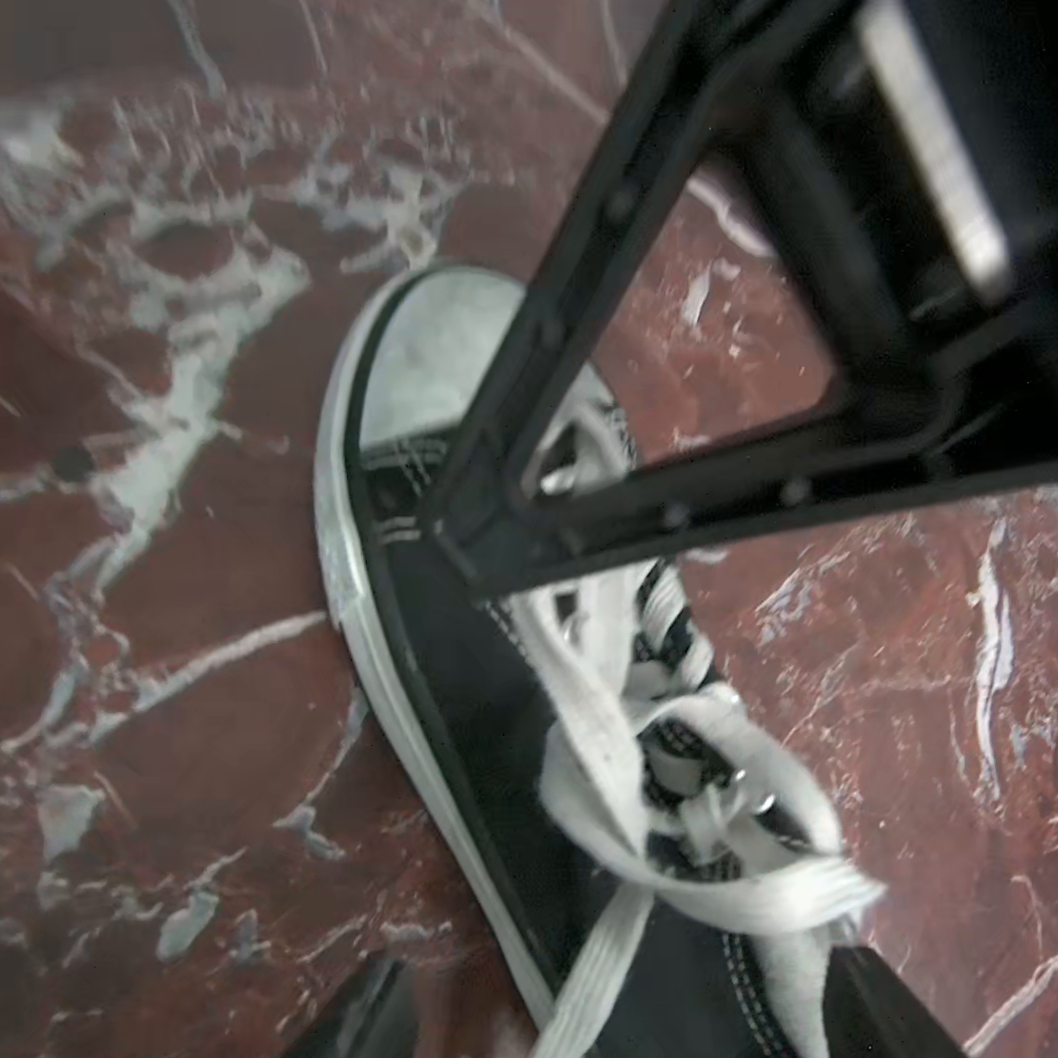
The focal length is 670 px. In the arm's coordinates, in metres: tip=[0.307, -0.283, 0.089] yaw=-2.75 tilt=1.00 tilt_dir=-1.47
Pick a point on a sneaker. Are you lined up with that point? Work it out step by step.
Sneaker: pixel (636, 825)
Going straight down, the gripper lands at: (507, 970)
Gap right in the picture ≈ 0.009 m
Gap up in the picture ≈ 0.022 m
Picture right, in the arm's axes = (cos(yaw), sin(yaw)) = (cos(-2.75), sin(-2.75)) = (-0.924, -0.382)
Picture up, in the arm's axes = (-sin(yaw), cos(yaw)) = (0.382, -0.924)
Move = gap right × picture right + gap up × picture up = 0.009 × (-0.924, -0.382) + 0.022 × (0.382, -0.924) = (0.000, -0.024) m
New position = tip + move = (0.307, -0.283) + (0.000, -0.024) = (0.307, -0.307) m
Distance to move = √(0.000² + (-0.024)²) = 0.024 m
Lined up (within 0.02 m)? 0.024 ≥ 0.02, so no
